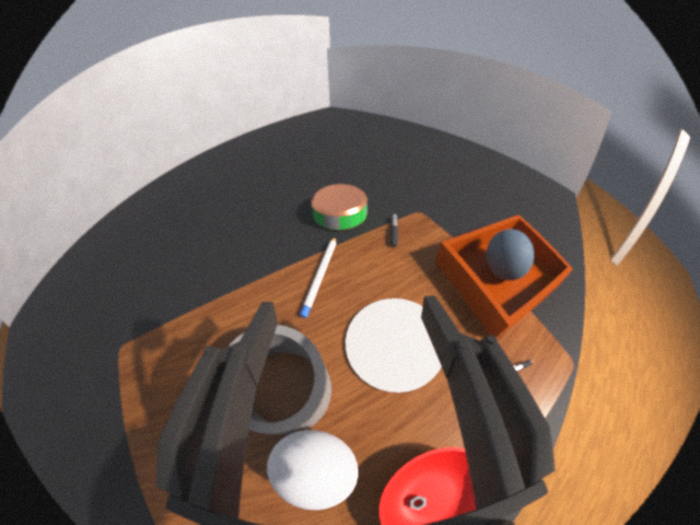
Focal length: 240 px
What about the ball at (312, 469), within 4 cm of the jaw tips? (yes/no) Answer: no
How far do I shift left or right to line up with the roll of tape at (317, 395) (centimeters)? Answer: 2 to the left
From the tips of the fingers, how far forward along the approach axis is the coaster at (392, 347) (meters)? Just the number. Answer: 0.06
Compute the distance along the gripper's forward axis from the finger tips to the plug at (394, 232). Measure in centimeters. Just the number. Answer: 20
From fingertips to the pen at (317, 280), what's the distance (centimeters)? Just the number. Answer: 15
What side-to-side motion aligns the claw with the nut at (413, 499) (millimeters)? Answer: 51 to the right
